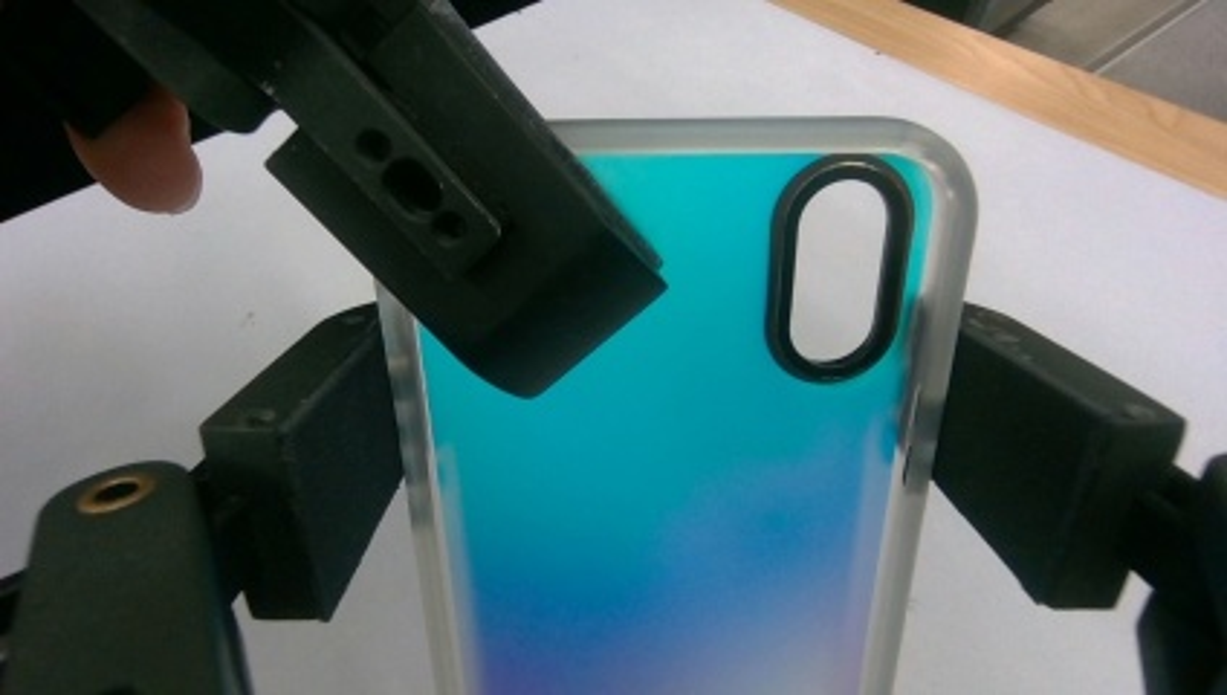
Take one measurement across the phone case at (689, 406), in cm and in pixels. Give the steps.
Physical size ≈ 6.9 cm
Edge pixels: (397, 406), (939, 406)
Size in the image = 939 - 397 = 542 px
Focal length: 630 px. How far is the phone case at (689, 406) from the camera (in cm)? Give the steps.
Distance = focal length * physical size / size in the image = 630 * 6.9 / 542 = 8.0 cm
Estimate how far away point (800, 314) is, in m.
0.26
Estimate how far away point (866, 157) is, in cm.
6.5
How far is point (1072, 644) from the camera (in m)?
0.18
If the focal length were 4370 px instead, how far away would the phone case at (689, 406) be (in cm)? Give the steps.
Distance = focal length * physical size / size in the image = 4370 * 6.9 / 542 = 55.6 cm
